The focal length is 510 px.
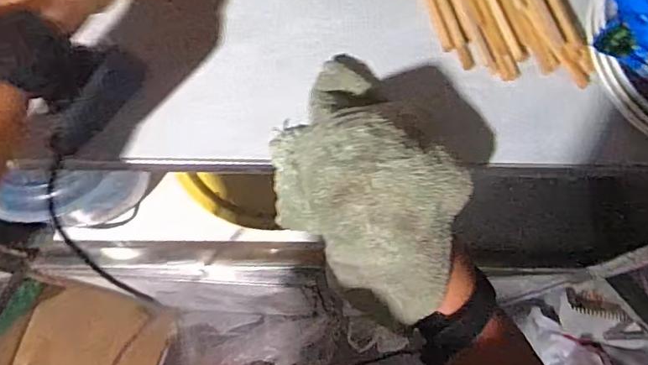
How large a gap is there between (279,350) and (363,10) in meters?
1.065

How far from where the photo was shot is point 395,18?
1.268 feet

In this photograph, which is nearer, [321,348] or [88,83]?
[88,83]

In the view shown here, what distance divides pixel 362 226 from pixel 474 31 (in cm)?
18.8

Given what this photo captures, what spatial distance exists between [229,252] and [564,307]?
1118 millimetres

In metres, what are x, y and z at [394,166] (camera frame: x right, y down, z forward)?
(0.039, -0.009, 0.274)

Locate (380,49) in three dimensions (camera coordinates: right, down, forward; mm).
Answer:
(44, -99, 380)

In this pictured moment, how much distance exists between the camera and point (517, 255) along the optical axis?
29.67 inches

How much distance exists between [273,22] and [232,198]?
9.31 inches

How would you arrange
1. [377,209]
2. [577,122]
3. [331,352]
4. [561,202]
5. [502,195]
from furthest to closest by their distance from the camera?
[331,352], [502,195], [561,202], [577,122], [377,209]

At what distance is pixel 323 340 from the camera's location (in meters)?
1.311

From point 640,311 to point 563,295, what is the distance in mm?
837

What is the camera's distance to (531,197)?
70.5 cm

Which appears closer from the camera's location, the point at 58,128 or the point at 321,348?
the point at 58,128

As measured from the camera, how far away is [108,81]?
31.1 cm

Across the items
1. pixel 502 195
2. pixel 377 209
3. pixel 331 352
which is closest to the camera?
pixel 377 209

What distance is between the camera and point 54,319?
123.9 cm

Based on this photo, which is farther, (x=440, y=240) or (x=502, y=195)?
(x=502, y=195)

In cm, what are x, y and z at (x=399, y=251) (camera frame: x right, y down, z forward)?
(4.6, 4.1, 29.7)

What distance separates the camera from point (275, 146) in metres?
0.355

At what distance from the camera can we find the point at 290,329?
1.302 metres

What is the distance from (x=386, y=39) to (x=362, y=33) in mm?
19

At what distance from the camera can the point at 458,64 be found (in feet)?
1.229
